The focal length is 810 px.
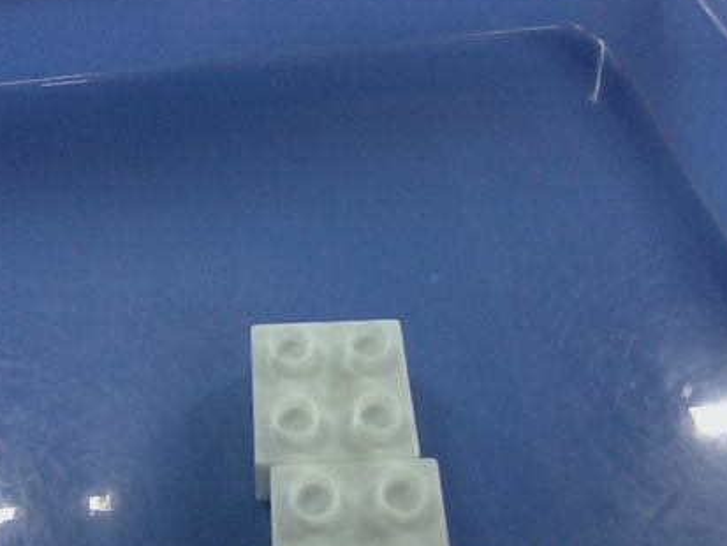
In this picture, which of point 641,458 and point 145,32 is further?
point 145,32

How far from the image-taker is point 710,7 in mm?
233

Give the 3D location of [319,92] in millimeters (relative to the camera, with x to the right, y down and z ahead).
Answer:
(-13, -53, 243)

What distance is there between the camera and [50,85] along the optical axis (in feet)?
0.77

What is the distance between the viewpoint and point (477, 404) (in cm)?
18.5

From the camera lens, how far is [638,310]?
20.4cm

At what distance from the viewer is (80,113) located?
0.754 ft

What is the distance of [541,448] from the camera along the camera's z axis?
7.07 inches

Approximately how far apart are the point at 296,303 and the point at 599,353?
7.3 cm

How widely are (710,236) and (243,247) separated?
0.12 metres

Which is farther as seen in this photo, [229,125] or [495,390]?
[229,125]

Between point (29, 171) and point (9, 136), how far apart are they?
1.5 centimetres

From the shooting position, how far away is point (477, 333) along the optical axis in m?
0.20

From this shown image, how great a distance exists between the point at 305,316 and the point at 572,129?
10.1 centimetres

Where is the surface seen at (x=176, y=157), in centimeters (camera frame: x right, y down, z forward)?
(-5.1, -3.2, 22.3)

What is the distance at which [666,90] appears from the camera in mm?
243

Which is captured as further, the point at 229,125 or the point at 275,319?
the point at 229,125

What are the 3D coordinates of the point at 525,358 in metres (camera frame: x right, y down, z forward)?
(0.038, 0.020, 0.193)

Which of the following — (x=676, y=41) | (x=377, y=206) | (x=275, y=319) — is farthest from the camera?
(x=676, y=41)

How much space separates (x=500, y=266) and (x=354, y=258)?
37 millimetres

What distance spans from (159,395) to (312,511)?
5.3 centimetres

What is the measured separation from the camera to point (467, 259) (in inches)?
8.25

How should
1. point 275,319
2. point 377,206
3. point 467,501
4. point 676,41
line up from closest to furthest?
1. point 467,501
2. point 275,319
3. point 377,206
4. point 676,41
